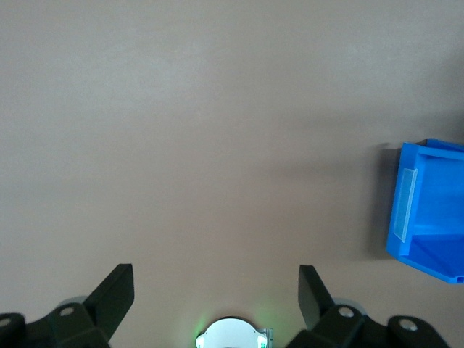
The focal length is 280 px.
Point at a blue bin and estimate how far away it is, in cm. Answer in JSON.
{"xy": [425, 233], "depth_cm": 63.2}
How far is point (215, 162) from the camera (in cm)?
61.1
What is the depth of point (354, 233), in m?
0.64
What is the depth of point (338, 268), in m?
0.67
